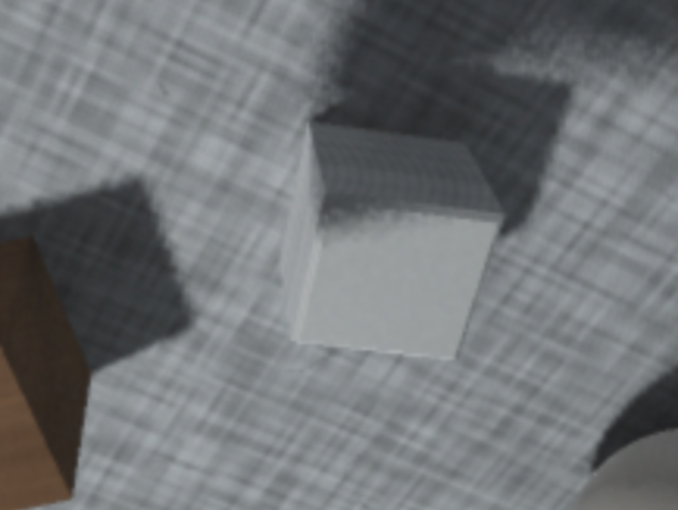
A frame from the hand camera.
Input: What's the camera's distance to the surface at (276, 330)? Measure in millimetres. A rough figure will do.
Output: about 226mm
Input: Is the block at pixel (385, 242) nearer the camera than the surface at (548, 377) is? Return a boolean.
Output: true
Input: The surface at (339, 430) — depth? Measure in millimetres. A rough figure will do.
Output: about 244mm
Input: closest to cam between the surface at (73, 301) and the surface at (420, 186)?
Output: the surface at (420, 186)
Input: How far is the surface at (204, 330) from where the picture was taken? Measure in millimetres. A rough figure will do.
Output: about 223mm
Input: Estimate depth: the surface at (226, 292). Measure in millimetres. A rough figure will do.
Output: about 219mm
Input: Length of the straight line joining the surface at (73, 301) and the block at pixel (385, 242)? Measure in millimetres. A rough figure will do.
Output: about 78mm
